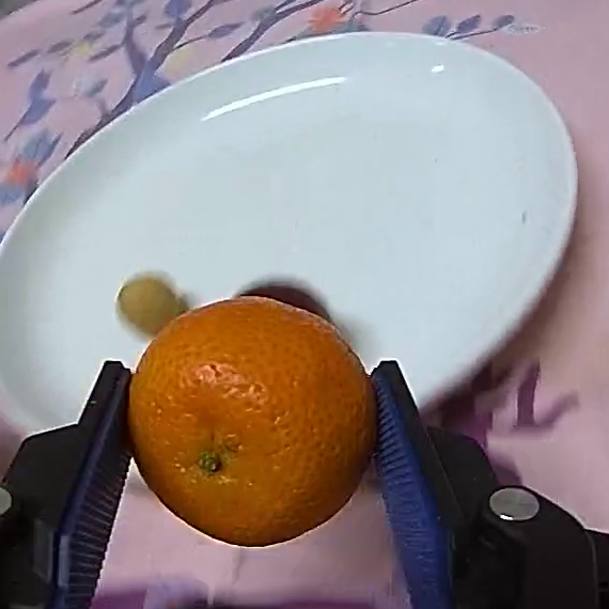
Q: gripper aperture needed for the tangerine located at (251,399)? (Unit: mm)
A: 41
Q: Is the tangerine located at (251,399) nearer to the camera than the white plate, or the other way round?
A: tangerine
